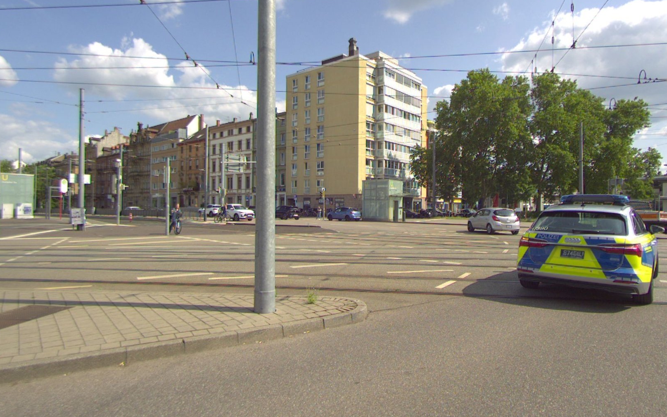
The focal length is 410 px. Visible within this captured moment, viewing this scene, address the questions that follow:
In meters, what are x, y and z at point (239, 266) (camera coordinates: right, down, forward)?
(-2.07, 1.23, 9.10)

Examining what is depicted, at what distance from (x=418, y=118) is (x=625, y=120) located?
101 ft

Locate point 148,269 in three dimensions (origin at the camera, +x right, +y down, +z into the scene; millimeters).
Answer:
(-3842, 1211, 8592)

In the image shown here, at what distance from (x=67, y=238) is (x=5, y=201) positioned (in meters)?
31.0

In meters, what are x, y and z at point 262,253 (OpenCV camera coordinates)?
(-0.84, 0.52, 4.90)

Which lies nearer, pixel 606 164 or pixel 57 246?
pixel 57 246

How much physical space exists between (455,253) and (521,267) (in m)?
5.68

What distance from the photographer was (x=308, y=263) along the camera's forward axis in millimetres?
9705

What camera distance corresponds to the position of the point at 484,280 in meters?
7.42

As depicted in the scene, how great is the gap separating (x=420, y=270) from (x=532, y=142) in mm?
62074

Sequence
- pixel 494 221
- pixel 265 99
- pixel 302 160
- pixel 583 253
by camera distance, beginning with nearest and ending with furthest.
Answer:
pixel 265 99
pixel 583 253
pixel 494 221
pixel 302 160

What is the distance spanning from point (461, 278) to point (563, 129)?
213 ft

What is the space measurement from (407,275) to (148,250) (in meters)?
7.90

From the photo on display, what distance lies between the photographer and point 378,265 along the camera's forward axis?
9259mm

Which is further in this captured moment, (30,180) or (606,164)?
(606,164)

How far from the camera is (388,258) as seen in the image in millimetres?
10522

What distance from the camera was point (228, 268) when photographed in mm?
8834

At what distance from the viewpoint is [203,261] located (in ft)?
32.1

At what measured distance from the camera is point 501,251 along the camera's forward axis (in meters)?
12.1

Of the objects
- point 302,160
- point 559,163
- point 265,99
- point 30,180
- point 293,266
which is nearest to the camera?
point 265,99

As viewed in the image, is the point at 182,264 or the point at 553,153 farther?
the point at 553,153

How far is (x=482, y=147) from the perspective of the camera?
5880cm

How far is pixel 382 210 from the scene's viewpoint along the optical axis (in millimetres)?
42210
